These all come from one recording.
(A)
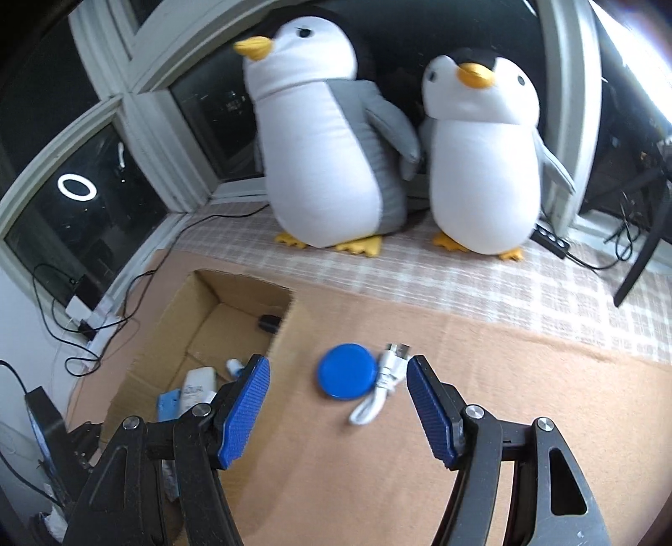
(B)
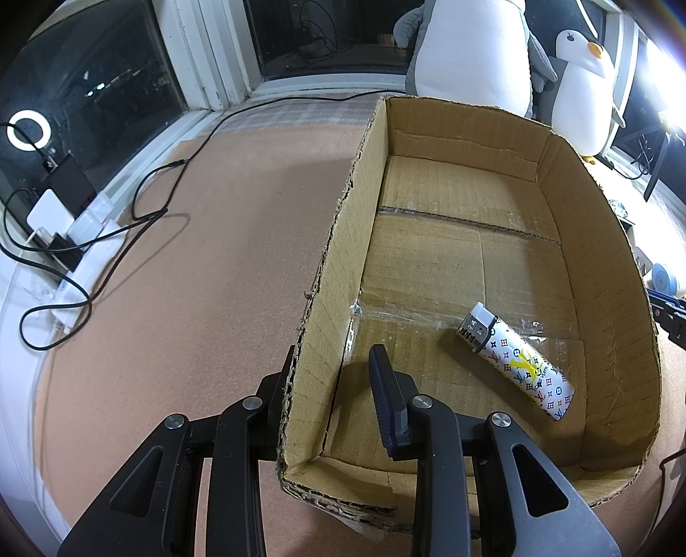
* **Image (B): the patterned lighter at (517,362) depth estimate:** 10.4 cm
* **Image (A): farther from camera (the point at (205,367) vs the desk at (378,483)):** The point at (205,367)
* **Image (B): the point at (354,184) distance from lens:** 12.0 cm
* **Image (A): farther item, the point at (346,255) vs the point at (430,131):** The point at (346,255)
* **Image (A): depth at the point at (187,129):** 41.7 cm
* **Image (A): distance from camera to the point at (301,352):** 21.9 cm
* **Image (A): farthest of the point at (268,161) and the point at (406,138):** The point at (268,161)
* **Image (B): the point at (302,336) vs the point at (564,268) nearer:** The point at (302,336)
